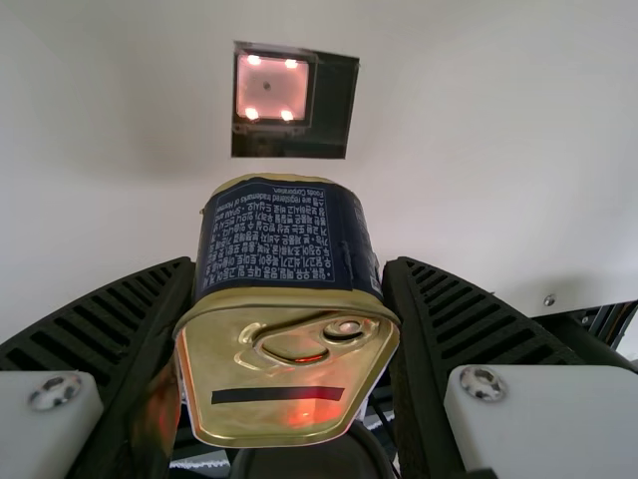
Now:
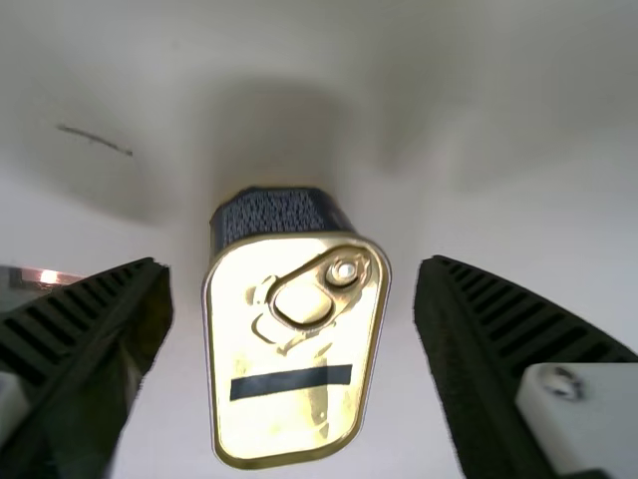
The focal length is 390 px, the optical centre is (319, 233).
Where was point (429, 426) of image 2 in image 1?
[543, 185]
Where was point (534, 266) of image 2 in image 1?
[613, 15]
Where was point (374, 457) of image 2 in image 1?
[505, 221]
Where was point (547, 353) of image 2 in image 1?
on the gripper
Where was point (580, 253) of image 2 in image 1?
out of view
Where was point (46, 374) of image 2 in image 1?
on the gripper
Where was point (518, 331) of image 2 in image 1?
on the gripper
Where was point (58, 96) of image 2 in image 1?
out of view
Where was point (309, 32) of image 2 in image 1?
out of view
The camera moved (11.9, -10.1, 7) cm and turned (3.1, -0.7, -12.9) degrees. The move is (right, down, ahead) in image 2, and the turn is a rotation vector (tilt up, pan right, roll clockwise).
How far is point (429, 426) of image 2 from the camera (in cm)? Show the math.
Match in image 1: (543, 185)
Lens distortion: small
With the camera's turn undone = (543, 185) rotated by (-3.1, 0.7, 12.9) degrees = (552, 258)
Disparity in y = 258 - 426 = -168 px
Pixels from centre = 258 - 233 = 25 px
Depth = (focal length · move down - pixels from centre · move ahead) / disparity = (390 · (-10.1) - 25 · 7) / (-168) = (-3939 - 175) / (-168) = -4114 / (-168) = 24.5 cm
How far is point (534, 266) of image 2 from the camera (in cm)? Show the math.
Match in image 1: (613, 15)
Lens distortion: small
With the camera's turn undone = (613, 15) rotated by (-3.1, 0.7, 12.9) degrees = (652, 109)
Disparity in y = 109 - 266 = -157 px
Pixels from centre = 109 - 233 = -124 px
Depth = (focal length · move down - pixels from centre · move ahead) / disparity = (390 · (-10.1) - (-124) · 7) / (-157) = (-3939 - (-868)) / (-157) = -3071 / (-157) = 19.6 cm
